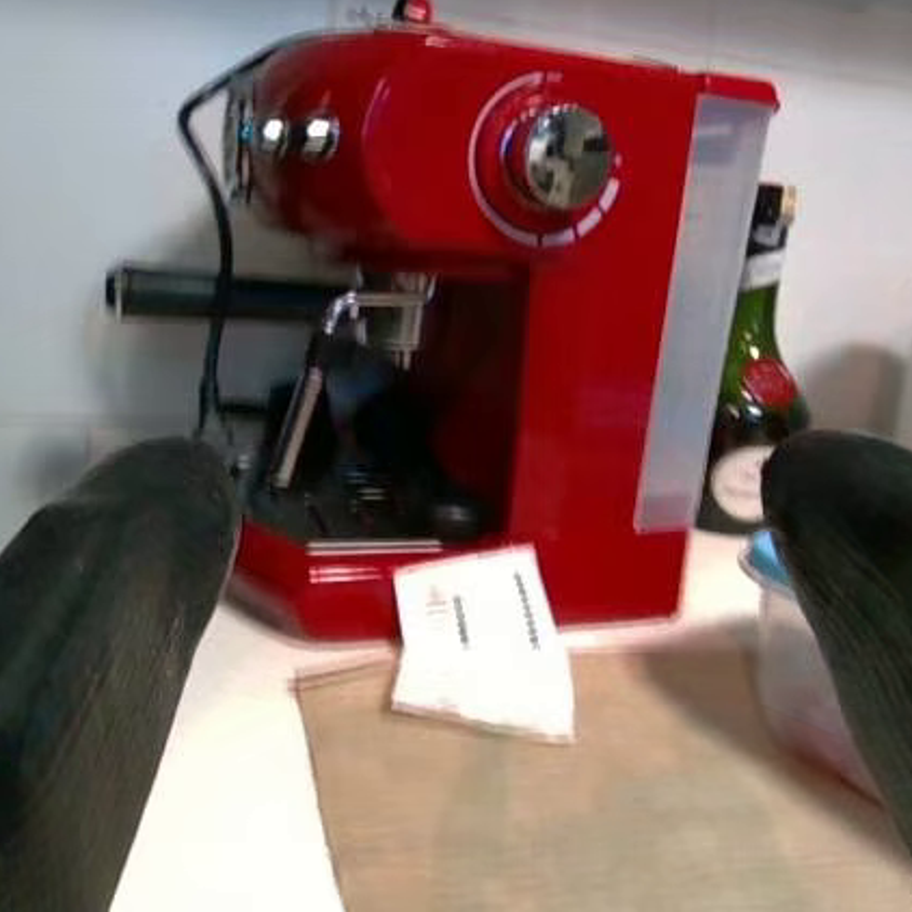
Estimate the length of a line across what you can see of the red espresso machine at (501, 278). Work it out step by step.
Physical size ≈ 22.7 cm
Endpoints: (501, 42), (501, 545)
Size in the image = 545 − 42 = 503 px
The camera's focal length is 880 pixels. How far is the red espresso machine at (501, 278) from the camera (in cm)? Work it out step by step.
Depth = focal length × physical size / size in the image = 880 × 22.7 / 503 = 39.7 cm
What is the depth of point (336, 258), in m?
0.423
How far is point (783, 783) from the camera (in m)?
0.325
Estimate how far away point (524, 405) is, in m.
0.411
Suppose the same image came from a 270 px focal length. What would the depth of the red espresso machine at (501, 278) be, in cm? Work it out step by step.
Depth = focal length × physical size / size in the image = 270 × 22.7 / 503 = 12.2 cm
